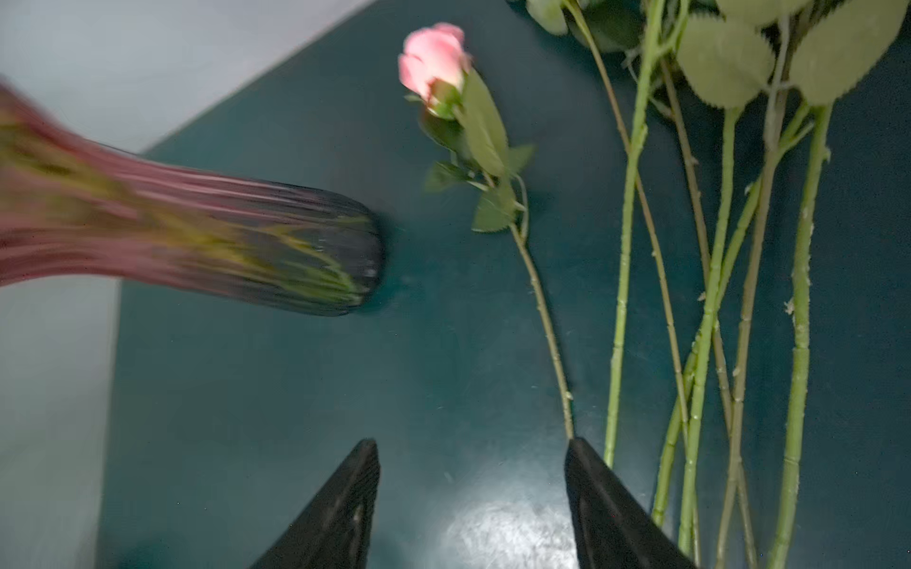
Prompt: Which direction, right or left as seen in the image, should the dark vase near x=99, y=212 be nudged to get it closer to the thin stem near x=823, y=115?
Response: right

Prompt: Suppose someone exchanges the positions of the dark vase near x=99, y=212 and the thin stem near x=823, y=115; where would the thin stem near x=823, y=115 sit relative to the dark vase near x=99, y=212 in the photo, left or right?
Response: left

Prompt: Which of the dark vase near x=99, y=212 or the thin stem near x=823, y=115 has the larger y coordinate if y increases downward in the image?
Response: the dark vase

